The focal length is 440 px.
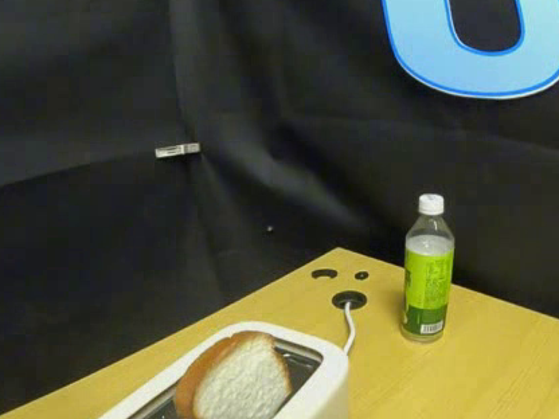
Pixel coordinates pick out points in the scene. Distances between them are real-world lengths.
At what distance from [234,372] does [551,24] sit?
60.7 centimetres

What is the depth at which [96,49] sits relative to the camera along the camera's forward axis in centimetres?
81.0

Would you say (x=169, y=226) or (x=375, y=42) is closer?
(x=375, y=42)

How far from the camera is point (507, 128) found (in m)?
0.577

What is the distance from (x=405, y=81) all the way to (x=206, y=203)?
0.572m

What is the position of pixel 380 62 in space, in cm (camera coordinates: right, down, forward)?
(16.9, -28.6, 68.9)

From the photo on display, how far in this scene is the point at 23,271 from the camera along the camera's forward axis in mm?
741

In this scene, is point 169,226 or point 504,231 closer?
point 504,231

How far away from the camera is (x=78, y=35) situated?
0.777 metres

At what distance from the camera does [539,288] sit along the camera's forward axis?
0.610 meters

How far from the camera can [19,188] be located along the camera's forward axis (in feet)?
2.398

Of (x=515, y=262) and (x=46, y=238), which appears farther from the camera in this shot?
(x=46, y=238)

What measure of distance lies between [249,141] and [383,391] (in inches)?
26.61

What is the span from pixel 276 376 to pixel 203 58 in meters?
0.870

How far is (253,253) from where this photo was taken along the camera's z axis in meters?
1.059

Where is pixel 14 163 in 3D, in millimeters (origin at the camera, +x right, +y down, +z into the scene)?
(-486, -118, 711)

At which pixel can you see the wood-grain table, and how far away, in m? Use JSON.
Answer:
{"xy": [523, 407], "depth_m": 0.395}

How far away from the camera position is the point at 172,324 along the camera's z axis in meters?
0.994
